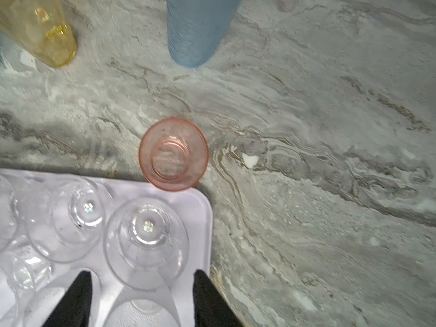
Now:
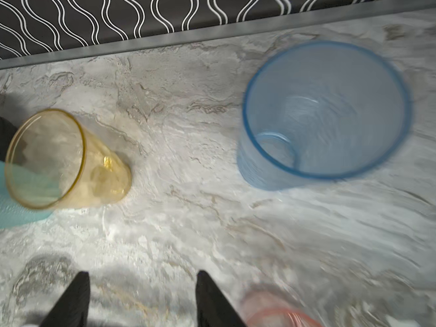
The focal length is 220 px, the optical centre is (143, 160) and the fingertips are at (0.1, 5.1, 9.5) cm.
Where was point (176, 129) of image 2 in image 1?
[122, 9]
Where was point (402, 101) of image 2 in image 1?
out of view
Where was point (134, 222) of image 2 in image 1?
[75, 86]
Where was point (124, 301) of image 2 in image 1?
[60, 148]
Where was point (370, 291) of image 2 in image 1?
[237, 139]
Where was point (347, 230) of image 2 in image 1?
[232, 99]
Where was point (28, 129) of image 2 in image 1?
out of view
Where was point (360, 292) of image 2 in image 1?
[231, 139]
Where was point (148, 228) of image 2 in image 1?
[88, 91]
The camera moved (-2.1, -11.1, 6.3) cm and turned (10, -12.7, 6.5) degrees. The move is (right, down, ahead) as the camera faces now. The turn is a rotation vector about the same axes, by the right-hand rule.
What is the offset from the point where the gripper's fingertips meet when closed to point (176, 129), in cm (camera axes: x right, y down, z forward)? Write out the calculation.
Match in image 1: (122, 9)
Lens distortion: small, but non-square pixels can throw off triangulation
Estimated depth: about 30.4 cm
Right of the camera: about 4.5 cm
Down from the camera: about -4.0 cm
Offset = (right, down, depth) - fingertips = (4.5, -4.0, 30.4) - (0.1, 5.1, 9.5) = (4.4, -9.1, 20.9) cm
Between the fingers? no
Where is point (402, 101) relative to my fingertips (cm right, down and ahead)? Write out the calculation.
Match in image 1: out of view, so can't triangulate
Estimated depth: about 12.0 cm
Right of the camera: about 14.2 cm
Down from the camera: about -3.0 cm
Offset = (right, down, depth) - fingertips = (14.2, -3.0, 12.0) - (0.1, 5.1, 9.5) = (14.1, -8.1, 2.5) cm
Between the fingers? no
